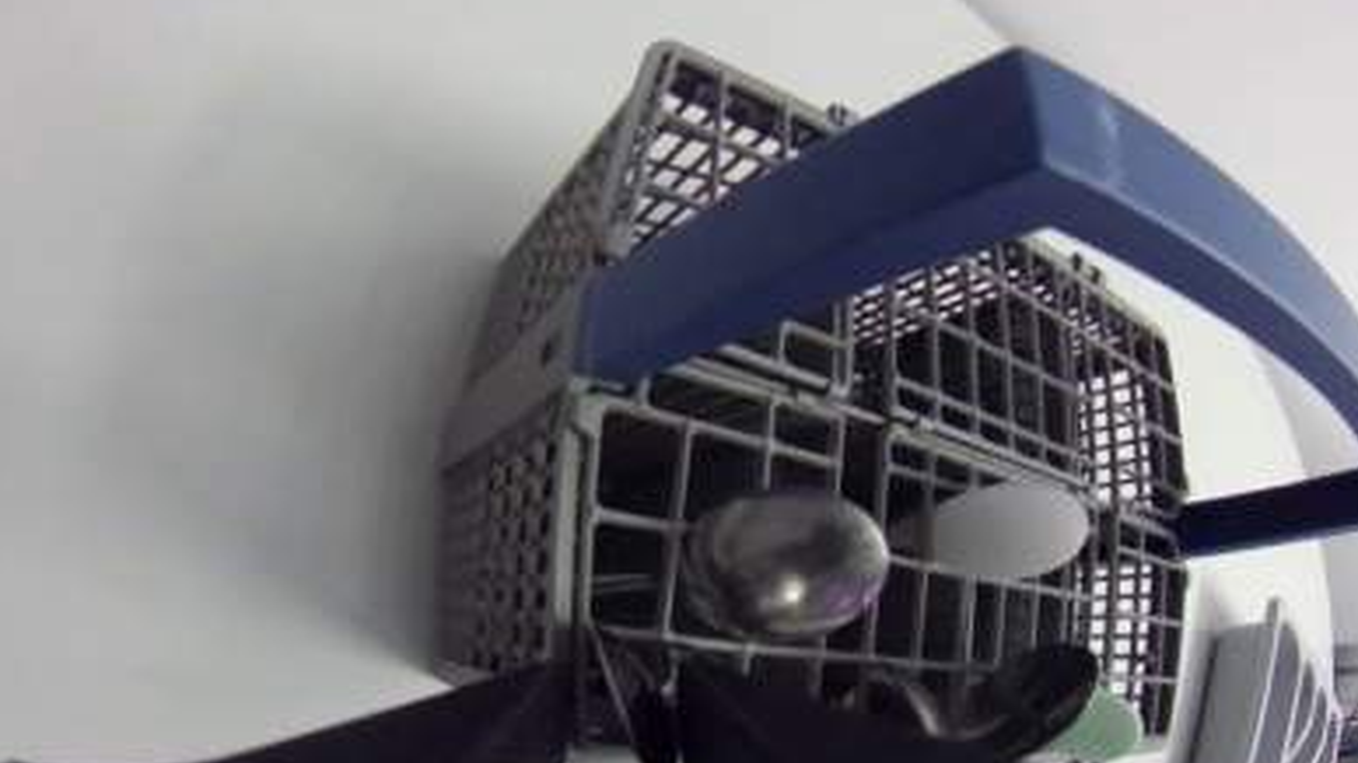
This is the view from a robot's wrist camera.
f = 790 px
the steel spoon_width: 0.033 m
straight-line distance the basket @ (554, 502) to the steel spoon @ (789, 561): 0.039 m
